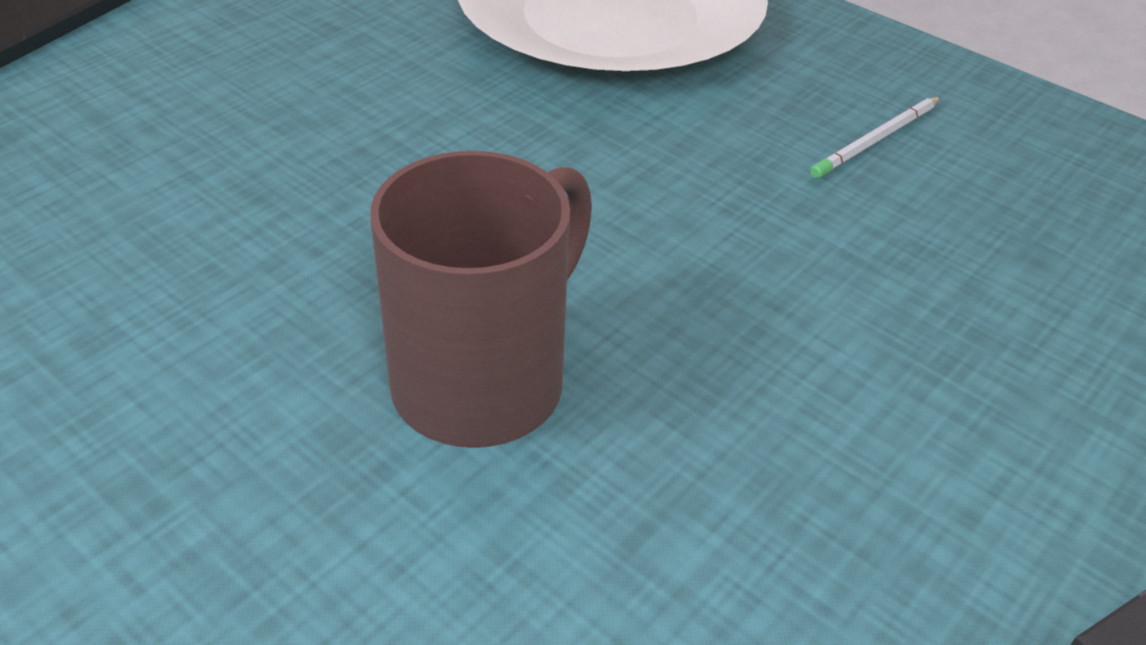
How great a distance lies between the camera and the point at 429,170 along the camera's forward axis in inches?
17.11

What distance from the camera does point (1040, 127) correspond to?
0.634 m

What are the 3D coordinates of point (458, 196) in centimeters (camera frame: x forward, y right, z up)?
(44.8, -4.6, 5.1)

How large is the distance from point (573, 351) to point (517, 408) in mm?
59

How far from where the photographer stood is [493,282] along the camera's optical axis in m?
0.390

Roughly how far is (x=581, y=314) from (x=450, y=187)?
0.316ft

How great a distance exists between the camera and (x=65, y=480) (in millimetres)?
430

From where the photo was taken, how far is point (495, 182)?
17.48 inches

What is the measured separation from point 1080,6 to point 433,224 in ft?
8.469

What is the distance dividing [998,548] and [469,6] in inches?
17.11

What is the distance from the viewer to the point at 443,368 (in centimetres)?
41.9

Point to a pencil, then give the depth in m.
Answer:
(872, 137), 0.608 m

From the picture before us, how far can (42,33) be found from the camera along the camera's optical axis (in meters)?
0.653

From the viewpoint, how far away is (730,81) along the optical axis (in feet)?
2.157

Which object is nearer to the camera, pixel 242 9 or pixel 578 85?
pixel 578 85

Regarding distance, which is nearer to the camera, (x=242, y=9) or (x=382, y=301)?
(x=382, y=301)

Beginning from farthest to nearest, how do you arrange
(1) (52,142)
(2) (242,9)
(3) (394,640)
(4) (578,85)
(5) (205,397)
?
(2) (242,9)
(4) (578,85)
(1) (52,142)
(5) (205,397)
(3) (394,640)

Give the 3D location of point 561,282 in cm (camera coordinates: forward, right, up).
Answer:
(42.0, -0.4, 1.5)
